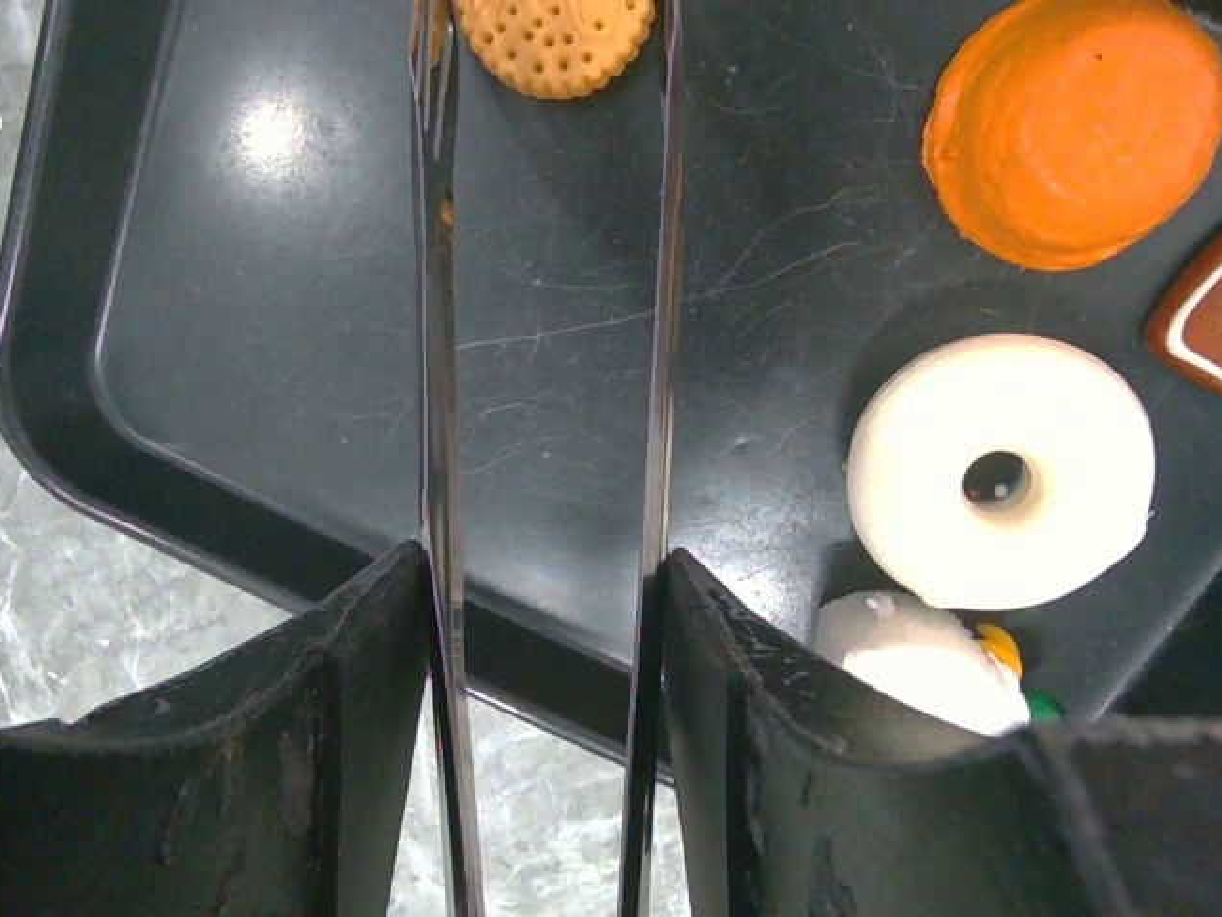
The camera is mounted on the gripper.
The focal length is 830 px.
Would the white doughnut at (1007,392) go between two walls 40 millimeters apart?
No
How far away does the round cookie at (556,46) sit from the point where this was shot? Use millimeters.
194 millimeters
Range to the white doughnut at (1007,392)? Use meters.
0.187 meters
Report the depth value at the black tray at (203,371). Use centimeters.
24.2 centimeters
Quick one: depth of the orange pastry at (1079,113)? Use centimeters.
17.1 centimeters
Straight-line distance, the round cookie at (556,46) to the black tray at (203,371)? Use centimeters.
13.6 centimeters
